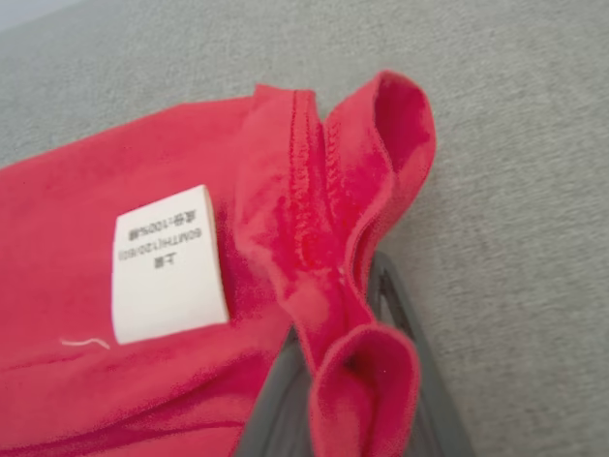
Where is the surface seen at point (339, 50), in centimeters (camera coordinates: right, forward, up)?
(1.4, 19.1, 7.2)

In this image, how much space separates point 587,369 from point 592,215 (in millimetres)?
42

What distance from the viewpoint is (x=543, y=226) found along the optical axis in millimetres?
120

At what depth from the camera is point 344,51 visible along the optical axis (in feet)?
0.623

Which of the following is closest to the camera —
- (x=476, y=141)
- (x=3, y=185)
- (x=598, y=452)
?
(x=598, y=452)

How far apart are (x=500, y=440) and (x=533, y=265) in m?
0.043

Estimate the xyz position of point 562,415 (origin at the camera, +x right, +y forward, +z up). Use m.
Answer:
(0.055, 0.095, -0.040)

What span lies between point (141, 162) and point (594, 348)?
137mm

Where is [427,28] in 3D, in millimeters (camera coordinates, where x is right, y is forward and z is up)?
(49, 183, 80)

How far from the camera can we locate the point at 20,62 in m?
0.284

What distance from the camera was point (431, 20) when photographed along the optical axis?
18.5 centimetres

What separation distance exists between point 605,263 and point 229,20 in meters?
0.202

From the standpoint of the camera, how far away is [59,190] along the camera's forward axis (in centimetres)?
15.8

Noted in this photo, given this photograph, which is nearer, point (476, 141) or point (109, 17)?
point (476, 141)

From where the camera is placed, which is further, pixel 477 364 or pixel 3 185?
pixel 3 185

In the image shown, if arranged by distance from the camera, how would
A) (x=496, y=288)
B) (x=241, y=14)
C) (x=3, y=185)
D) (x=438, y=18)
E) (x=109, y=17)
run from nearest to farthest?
(x=496, y=288) < (x=3, y=185) < (x=438, y=18) < (x=241, y=14) < (x=109, y=17)

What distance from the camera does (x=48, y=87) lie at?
24.8 centimetres

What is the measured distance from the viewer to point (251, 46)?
0.213 meters

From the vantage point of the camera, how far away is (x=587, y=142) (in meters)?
0.130

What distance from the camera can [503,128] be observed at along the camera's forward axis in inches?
5.59

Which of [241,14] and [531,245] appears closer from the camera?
[531,245]

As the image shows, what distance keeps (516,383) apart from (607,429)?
0.065 feet

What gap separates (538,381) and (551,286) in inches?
0.95
